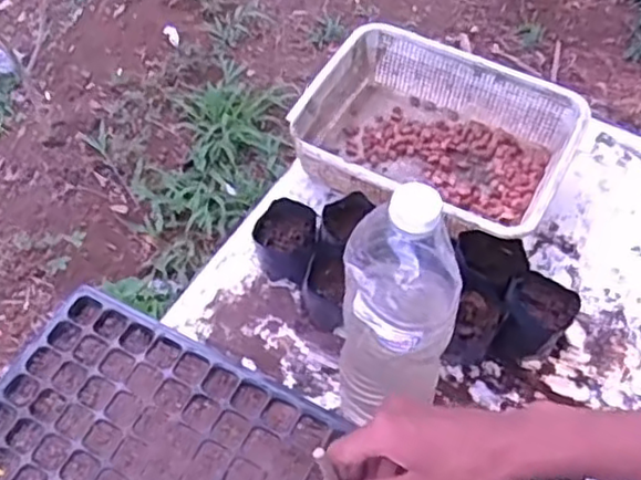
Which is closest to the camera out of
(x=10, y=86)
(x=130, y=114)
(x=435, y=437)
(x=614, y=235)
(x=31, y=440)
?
(x=435, y=437)

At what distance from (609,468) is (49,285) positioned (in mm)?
1327

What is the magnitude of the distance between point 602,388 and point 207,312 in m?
0.402

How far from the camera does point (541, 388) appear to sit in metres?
0.728

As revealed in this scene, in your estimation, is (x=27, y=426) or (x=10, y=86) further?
(x=10, y=86)

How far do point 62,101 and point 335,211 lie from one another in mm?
1406

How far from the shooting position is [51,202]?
1674 millimetres

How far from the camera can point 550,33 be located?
2088mm

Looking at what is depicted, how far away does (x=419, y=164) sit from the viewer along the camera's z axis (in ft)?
2.855

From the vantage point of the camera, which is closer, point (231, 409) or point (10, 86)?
point (231, 409)

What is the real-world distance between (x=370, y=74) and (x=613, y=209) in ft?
1.098

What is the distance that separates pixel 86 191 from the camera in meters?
1.709

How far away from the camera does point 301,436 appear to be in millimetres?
650

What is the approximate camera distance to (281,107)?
1.927 meters

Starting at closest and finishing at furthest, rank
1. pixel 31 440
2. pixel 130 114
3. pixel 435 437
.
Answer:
pixel 435 437, pixel 31 440, pixel 130 114

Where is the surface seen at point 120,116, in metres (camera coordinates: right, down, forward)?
(-0.506, -0.312, 1.829)

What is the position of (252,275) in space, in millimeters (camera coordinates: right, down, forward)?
(-73, 39, 788)

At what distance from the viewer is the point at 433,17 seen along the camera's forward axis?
2198mm

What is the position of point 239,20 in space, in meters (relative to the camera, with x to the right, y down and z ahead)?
(-0.238, -0.648, 2.150)

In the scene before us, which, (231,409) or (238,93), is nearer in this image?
(231,409)

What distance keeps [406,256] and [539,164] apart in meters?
0.448

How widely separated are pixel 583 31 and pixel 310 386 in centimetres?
169.3

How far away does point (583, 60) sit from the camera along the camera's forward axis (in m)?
2.024
